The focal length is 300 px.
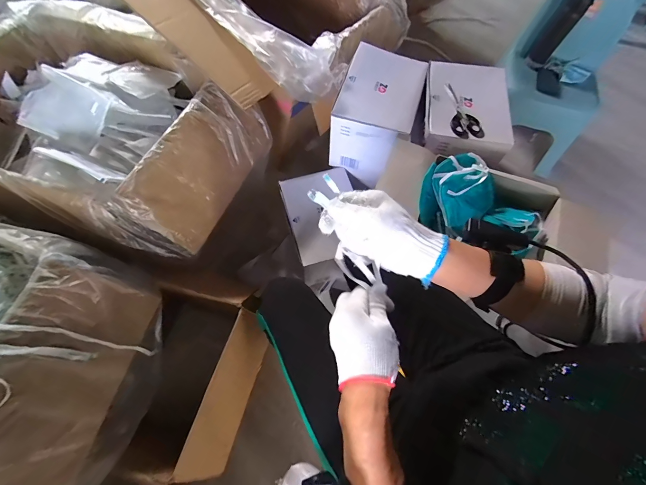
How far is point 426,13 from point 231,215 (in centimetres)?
168.5

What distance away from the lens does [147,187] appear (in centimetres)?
60.2

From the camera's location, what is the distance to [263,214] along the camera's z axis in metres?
1.24

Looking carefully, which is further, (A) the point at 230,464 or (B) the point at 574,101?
(B) the point at 574,101

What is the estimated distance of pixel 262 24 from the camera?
695mm

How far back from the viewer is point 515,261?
33.8 centimetres

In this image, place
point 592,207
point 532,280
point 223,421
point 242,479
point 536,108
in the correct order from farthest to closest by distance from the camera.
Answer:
point 592,207 > point 536,108 > point 242,479 > point 223,421 > point 532,280

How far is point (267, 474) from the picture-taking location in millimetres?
850

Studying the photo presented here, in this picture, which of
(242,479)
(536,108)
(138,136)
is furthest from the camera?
(536,108)

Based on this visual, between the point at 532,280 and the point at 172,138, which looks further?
the point at 172,138

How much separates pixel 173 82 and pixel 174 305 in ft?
1.96

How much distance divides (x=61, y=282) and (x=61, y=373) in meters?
0.15

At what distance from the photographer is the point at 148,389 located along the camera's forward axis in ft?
2.28

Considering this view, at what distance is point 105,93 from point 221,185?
0.32m

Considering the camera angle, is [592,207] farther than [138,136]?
Yes

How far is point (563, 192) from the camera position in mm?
1449

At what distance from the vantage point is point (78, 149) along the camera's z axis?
62.6 cm

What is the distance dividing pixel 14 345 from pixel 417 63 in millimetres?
1024

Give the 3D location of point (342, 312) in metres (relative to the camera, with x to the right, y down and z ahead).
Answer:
(0.021, 0.077, 0.326)

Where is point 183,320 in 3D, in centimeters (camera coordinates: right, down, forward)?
(-38.5, 21.4, 82.1)

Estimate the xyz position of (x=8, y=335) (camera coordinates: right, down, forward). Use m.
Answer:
(-0.483, 0.143, 0.458)

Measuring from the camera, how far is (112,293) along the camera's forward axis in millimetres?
554

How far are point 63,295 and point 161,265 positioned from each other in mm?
234
